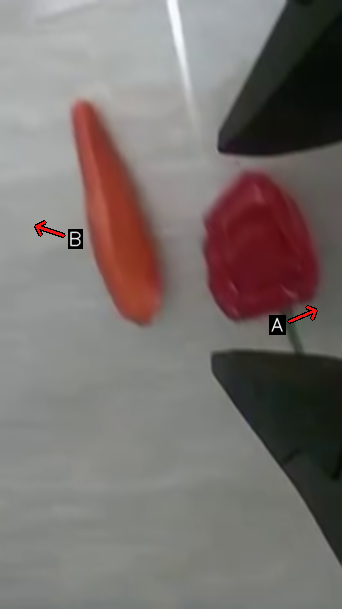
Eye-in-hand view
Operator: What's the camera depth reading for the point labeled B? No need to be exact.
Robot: Maybe 157 millimetres.
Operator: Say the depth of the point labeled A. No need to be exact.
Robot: The camera is 152 millimetres from the point labeled A.
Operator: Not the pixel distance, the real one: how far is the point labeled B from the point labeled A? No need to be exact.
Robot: It's about 81 millimetres.
